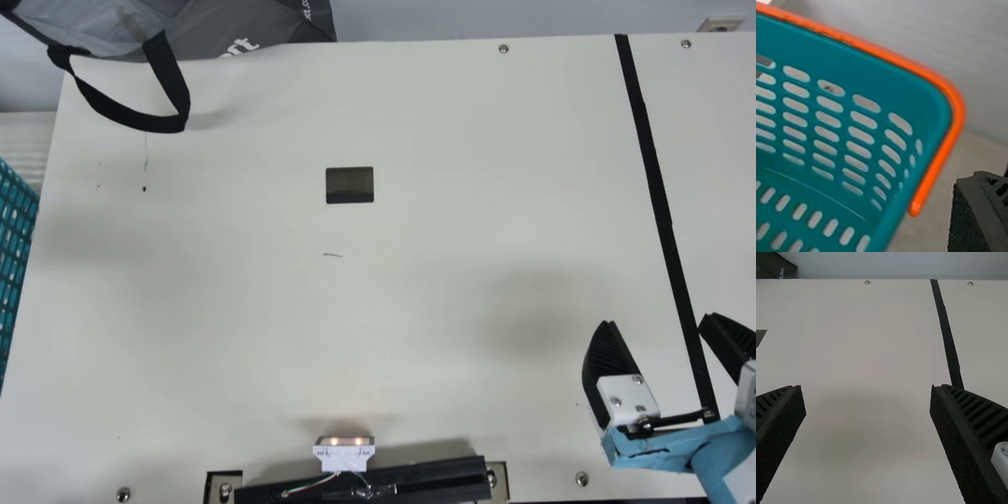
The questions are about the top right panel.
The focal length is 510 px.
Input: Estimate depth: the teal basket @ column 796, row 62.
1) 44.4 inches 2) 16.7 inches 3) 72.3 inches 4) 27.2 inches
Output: 2
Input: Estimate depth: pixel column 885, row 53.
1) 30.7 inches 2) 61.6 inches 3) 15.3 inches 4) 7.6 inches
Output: 3
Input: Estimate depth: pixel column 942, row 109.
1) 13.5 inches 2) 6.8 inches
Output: 1
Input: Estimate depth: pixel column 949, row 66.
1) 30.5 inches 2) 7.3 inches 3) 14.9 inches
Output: 1
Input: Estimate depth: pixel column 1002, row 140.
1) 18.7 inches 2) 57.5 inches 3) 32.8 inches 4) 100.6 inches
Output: 3
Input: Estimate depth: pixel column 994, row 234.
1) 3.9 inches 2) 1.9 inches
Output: 1
